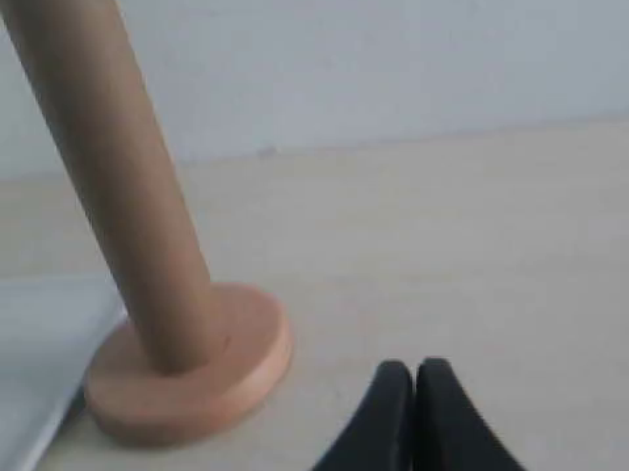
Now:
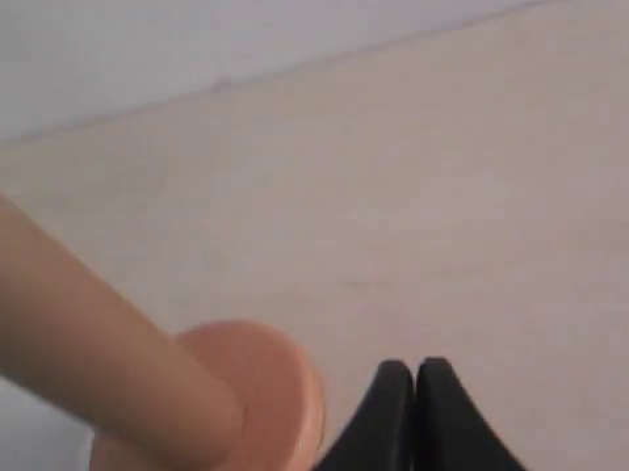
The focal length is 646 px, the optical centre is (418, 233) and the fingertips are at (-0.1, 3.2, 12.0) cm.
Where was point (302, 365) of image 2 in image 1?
[282, 316]
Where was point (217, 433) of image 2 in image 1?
[203, 342]
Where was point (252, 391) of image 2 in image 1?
[237, 328]
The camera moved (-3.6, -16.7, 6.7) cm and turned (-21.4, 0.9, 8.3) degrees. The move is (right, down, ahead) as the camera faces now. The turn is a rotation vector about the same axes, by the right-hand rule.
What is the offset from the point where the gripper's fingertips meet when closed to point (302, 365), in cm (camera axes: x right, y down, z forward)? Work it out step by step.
Same point in image 1: (282, 316)
Lens distortion: small
Without the rotation = (282, 316) rotated by (21.4, -0.9, -8.3) degrees = (265, 92)
Parallax in y = 92 − 365 = -273 px
Pixels from centre = 92 − 233 = -141 px
Depth = (focal length × move down − pixels from centre × move ahead) / parallax = (646 × (-16.7) − (-141) × 6.7) / (-273) = (-10788.2 − (-944.7)) / (-273) = -9843.5 / (-273) = 36.1 cm
Right of the camera = (x − centre x) × depth / focal length = (302 − 418) × 36.1 / 646 = -6.5 cm
Down from the camera = (y − centre y) × depth / focal length = (365 − 233) × 36.1 / 646 = 7.4 cm
From the fingertips = (right, down, depth) − fingertips = (-6.5, 7.4, 36.1) − (-0.1, 3.2, 12.0) = (-6.4, 4.2, 24.1) cm
Between the fingers? no
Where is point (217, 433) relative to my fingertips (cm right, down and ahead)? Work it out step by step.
Same point in image 1: (203, 342)
Lens distortion: small
Without the rotation = (203, 342) rotated by (21.4, -0.9, -8.3) degrees = (192, 130)
Parallax in y = 130 − 433 = -303 px
Pixels from centre = 130 − 233 = -103 px
Depth = (focal length × move down − pixels from centre × move ahead) / parallax = (646 × (-16.7) − (-103) × 6.7) / (-303) = (-10788.2 − (-690.1)) / (-303) = -10098.1 / (-303) = 33.3 cm
Right of the camera = (x − centre x) × depth / focal length = (217 − 418) × 33.3 / 646 = -10.4 cm
Down from the camera = (y − centre y) × depth / focal length = (433 − 233) × 33.3 / 646 = 10.3 cm
From the fingertips = (right, down, depth) − fingertips = (-10.4, 10.3, 33.3) − (-0.1, 3.2, 12.0) = (-10.3, 7.1, 21.3) cm
Between the fingers? no
